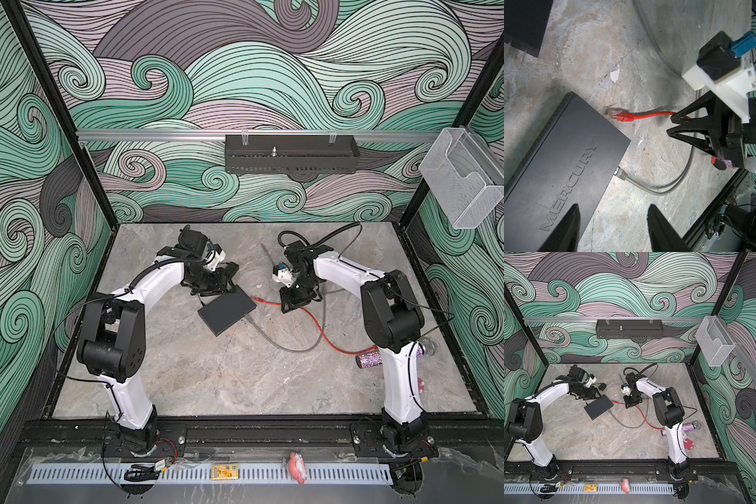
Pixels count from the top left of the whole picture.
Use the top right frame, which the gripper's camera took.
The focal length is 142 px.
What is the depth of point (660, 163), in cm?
28.3
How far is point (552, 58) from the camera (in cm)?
16.1
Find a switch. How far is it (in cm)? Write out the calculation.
Pixel: (557, 174)
Opposite edges: (518, 166), (592, 215)
Apparent size = √((592 - 518)² + (215 - 166)²) = 89 px
Physical size ≈ 10.4 cm
Depth = focal length · physical size / apparent size = 142 · 10.4 / 89 = 16.6 cm
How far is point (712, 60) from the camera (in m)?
0.139
